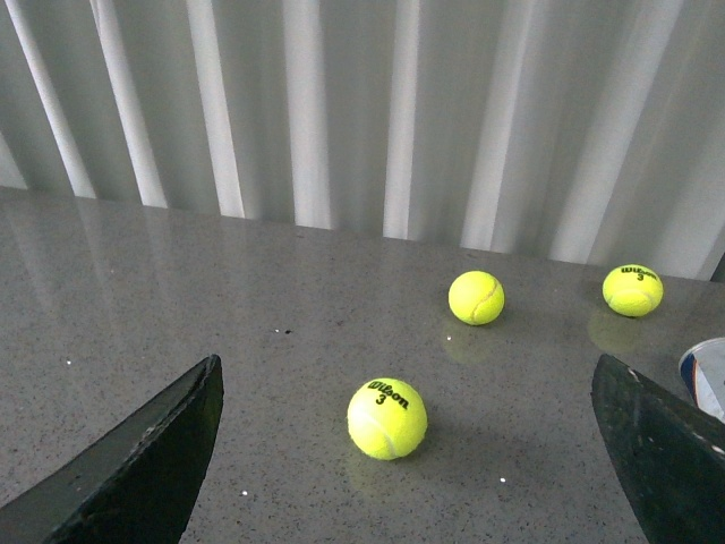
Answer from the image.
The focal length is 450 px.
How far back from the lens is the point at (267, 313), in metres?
about 0.561 m
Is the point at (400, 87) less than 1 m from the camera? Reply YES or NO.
YES
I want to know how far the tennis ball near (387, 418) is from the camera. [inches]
about 14.1 in
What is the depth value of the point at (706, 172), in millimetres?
about 615 mm
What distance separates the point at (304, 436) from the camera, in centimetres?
about 40.4 cm
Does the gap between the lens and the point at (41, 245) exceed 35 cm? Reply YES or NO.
YES
